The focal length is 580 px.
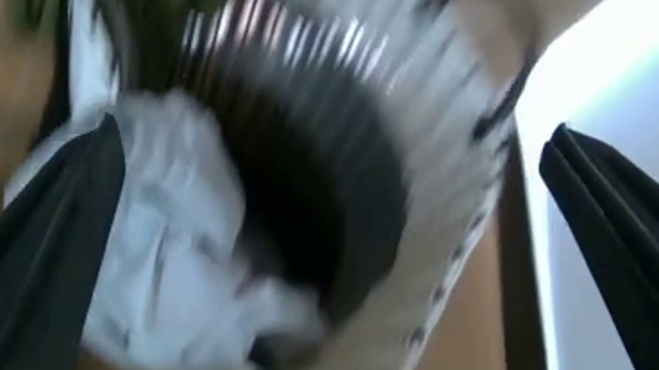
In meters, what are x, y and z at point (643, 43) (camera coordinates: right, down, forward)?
(0.477, -0.215, 0.898)

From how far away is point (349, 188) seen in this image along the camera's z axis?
2.449 feet

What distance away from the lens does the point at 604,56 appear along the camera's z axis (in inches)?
38.06

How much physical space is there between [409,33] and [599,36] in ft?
1.607

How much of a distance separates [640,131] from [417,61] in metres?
0.431

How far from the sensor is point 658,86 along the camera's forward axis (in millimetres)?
863

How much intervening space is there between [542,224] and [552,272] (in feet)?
0.285

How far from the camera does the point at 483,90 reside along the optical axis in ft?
1.869

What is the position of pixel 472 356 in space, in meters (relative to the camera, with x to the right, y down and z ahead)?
(0.244, 0.295, 1.013)

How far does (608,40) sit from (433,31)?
489mm

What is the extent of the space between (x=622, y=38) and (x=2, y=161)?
975 mm

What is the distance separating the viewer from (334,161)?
29.82 inches

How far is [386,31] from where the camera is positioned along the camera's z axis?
0.670 m

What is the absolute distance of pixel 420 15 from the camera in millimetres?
630

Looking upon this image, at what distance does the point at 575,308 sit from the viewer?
92.8cm

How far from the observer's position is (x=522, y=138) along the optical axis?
110.5 cm

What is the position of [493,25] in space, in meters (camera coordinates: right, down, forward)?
(0.300, -0.292, 1.072)
